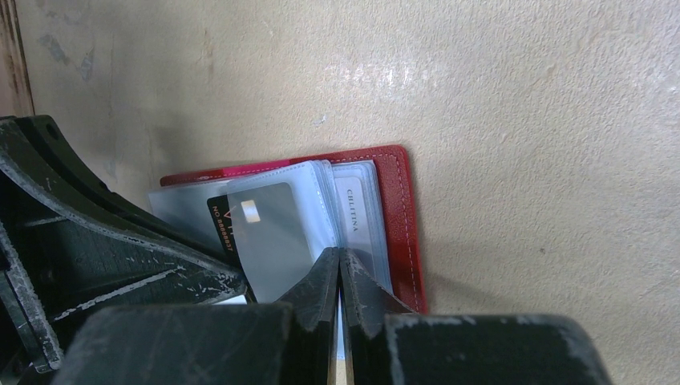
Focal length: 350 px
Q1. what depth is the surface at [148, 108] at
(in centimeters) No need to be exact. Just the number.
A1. 21

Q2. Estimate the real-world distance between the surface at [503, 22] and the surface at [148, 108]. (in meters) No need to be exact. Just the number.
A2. 0.20

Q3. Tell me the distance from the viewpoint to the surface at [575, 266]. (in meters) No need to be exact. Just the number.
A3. 0.12

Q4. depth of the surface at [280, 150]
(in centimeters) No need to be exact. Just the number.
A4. 17

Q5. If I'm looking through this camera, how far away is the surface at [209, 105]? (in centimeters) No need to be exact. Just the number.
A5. 19

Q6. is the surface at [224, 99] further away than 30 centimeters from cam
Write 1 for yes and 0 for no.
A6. 0

